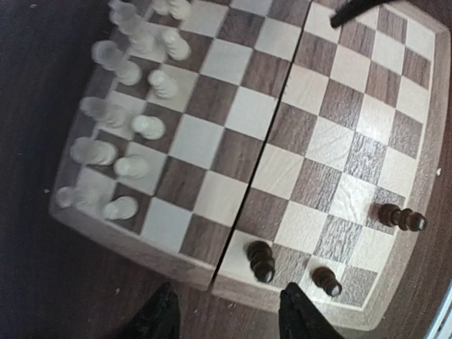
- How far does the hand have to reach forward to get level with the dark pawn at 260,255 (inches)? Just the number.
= 1.8
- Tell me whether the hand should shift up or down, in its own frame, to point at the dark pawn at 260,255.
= down
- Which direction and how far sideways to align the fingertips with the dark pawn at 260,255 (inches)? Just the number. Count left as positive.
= -0.7
